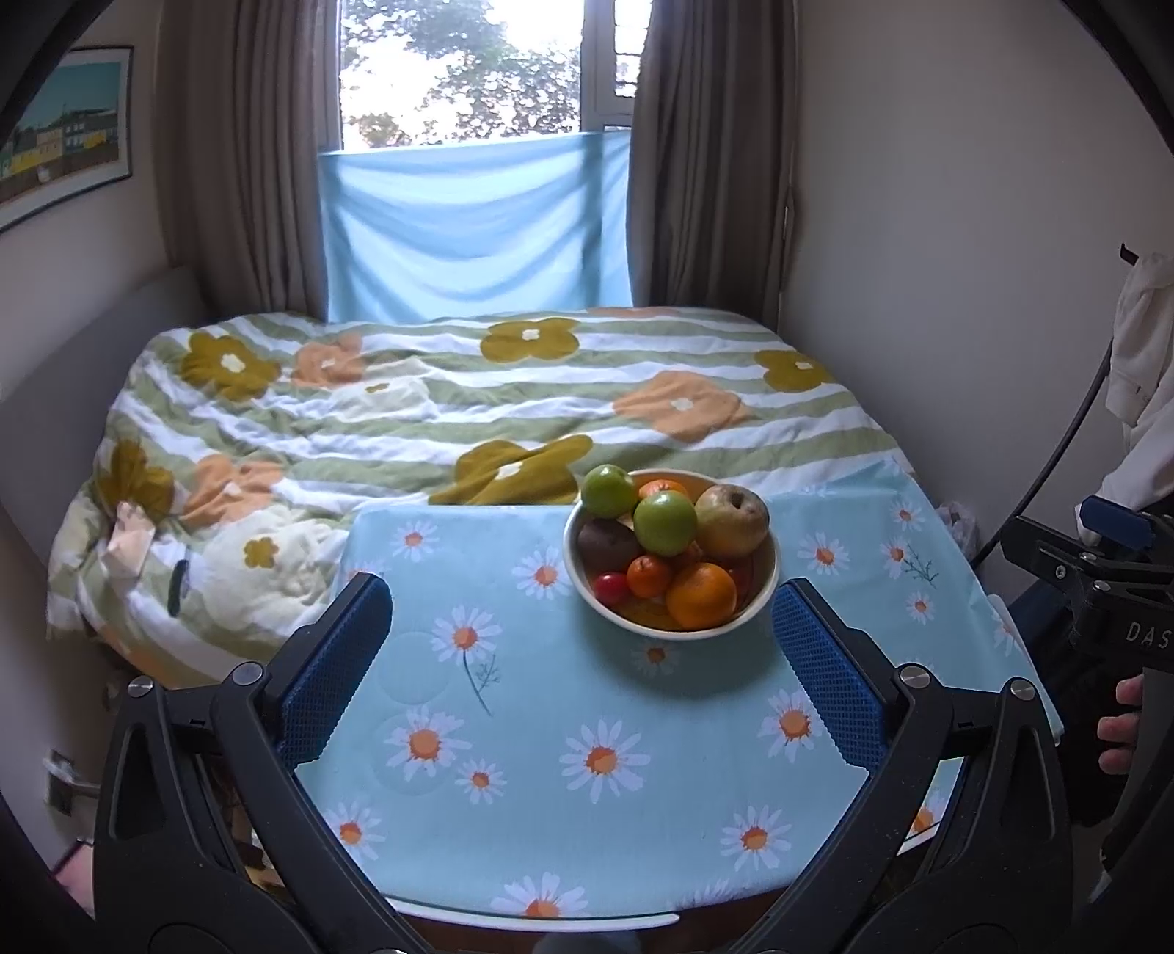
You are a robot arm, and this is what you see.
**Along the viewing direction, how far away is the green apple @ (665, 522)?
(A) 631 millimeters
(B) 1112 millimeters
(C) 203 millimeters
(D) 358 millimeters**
D

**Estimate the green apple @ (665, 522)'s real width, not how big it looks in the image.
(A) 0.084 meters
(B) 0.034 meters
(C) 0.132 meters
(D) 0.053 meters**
D

